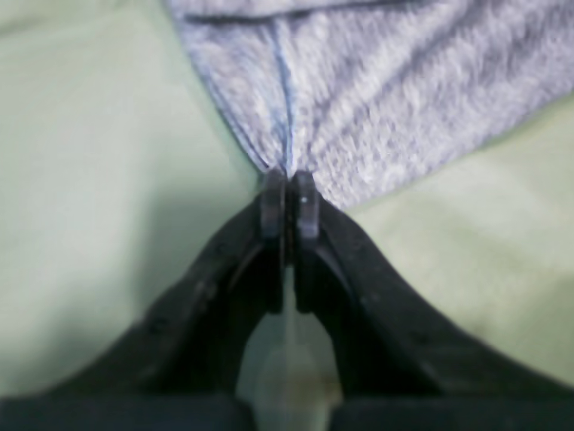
Input: Quick one: depth of pixel (205, 304)? A rough figure will do. Spell it out.
Output: seven centimetres
Input: Report the point-to-point distance between pixel (128, 83) and pixel (149, 290). A rough figure will do. Spell it out.
Output: eight centimetres
Input: which one is more distant pixel (149, 290) or pixel (263, 209)
Output: pixel (149, 290)
Input: What's the range from the camera to pixel (174, 109)? A rough figure will do. Spell it out.
Output: thirteen centimetres
Input: Where along the depth axis is pixel (192, 149), counting from the camera? A rough figure will do. Spell it out.
Output: thirteen centimetres
Input: distance camera pixel (128, 83)
A rough figure will do. Spell it out.
Output: thirteen centimetres
